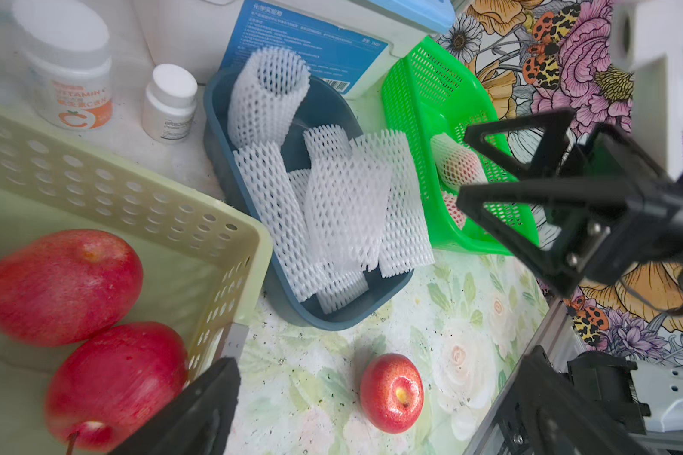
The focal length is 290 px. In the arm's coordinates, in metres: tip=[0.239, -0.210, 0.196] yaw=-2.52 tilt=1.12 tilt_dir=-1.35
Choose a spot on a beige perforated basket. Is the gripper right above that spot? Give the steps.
Beige perforated basket: at (51, 184)
Where the gripper would land: (229, 380)
Error right in the picture ≈ -0.136 m
Error up in the picture ≈ 0.100 m
Picture right, in the arm's axes = (cos(yaw), sin(yaw)) = (cos(-2.52), sin(-2.52)) = (-0.813, -0.582)
Picture up, in the arm's axes = (-sin(yaw), cos(yaw)) = (0.582, -0.813)
Move = error right × picture right + error up × picture up = -0.136 × (-0.813, -0.582) + 0.100 × (0.582, -0.813) = (0.169, -0.002) m
Target = tip + move = (0.239, -0.210) + (0.169, -0.002) = (0.408, -0.212) m
Distance to move = √(0.169² + (-0.002)²) = 0.169 m
Lined up (within 0.02 m)? 0.169 ≥ 0.02, so no
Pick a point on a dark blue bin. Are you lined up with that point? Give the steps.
Dark blue bin: at (323, 109)
Where the gripper would land: (229, 380)
Error right in the picture ≈ 0.034 m
Error up in the picture ≈ 0.273 m
Picture right, in the arm's axes = (cos(yaw), sin(yaw)) = (cos(-2.52), sin(-2.52)) = (-0.813, -0.582)
Picture up, in the arm's axes = (-sin(yaw), cos(yaw)) = (0.582, -0.813)
Move = error right × picture right + error up × picture up = 0.034 × (-0.813, -0.582) + 0.273 × (0.582, -0.813) = (0.131, -0.242) m
Target = tip + move = (0.239, -0.210) + (0.131, -0.242) = (0.370, -0.452) m
Distance to move = √(0.131² + (-0.242)²) = 0.275 m
Lined up (within 0.02 m)? 0.275 ≥ 0.02, so no
